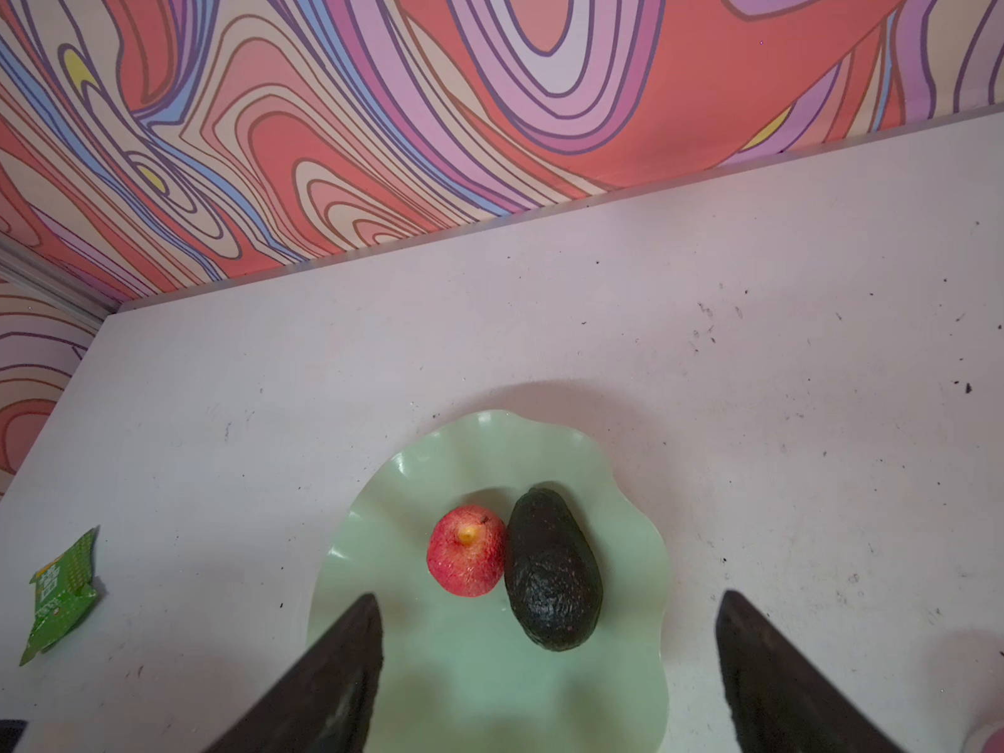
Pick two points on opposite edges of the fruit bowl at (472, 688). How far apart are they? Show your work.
True span ≈ 22.9 cm
Opposite edges: (317, 581), (669, 581)
Apparent span = 669 − 317 = 352 px
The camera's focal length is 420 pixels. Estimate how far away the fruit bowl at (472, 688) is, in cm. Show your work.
Distance from the camera = focal length × true span / apparent span = 420 × 22.9 / 352 = 27.3 cm
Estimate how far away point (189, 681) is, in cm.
33.6
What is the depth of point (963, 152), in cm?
38.0
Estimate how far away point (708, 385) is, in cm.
34.0
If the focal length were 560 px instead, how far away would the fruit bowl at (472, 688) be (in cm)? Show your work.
Distance from the camera = focal length × true span / apparent span = 560 × 22.9 / 352 = 36.4 cm
